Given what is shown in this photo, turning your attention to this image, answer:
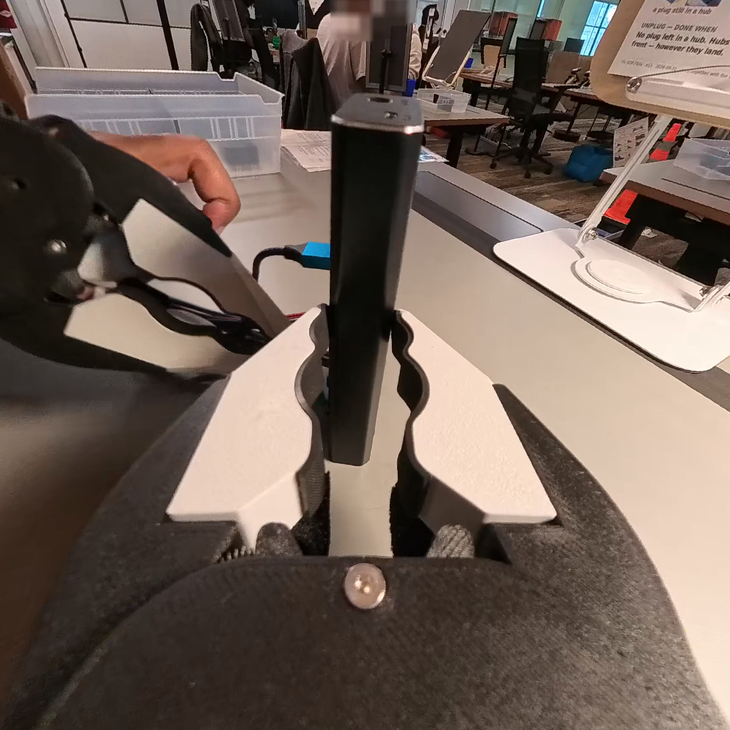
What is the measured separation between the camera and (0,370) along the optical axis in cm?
22.7

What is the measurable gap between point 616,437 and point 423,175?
51.2 cm

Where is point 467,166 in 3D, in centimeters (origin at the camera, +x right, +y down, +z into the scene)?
(111.7, -217.6, 367.6)

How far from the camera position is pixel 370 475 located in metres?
0.198

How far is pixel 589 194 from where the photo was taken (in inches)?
130.69

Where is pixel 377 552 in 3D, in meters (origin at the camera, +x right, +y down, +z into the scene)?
(0.006, 0.088, 0.172)

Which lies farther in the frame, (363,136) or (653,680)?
(363,136)

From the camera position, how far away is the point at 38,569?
0.156 m

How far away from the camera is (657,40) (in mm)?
308

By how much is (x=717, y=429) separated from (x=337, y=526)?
26.2 centimetres

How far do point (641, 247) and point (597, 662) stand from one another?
3.316 meters

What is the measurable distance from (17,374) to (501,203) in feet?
1.877

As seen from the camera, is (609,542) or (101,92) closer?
(609,542)

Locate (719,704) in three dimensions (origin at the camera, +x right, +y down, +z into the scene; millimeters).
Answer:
(138, 131, 144)

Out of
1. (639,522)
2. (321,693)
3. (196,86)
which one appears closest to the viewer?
(321,693)

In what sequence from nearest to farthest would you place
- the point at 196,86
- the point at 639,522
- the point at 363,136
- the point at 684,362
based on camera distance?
the point at 363,136
the point at 639,522
the point at 684,362
the point at 196,86

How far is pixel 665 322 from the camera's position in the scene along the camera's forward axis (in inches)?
12.56

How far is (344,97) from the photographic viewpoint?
1.924 m

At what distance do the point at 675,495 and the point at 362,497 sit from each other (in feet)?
0.585

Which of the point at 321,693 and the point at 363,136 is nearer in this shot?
the point at 321,693

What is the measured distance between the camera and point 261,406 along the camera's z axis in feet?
0.288

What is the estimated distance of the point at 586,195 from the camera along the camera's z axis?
3.282 meters

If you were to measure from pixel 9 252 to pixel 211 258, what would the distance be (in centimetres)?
7.0
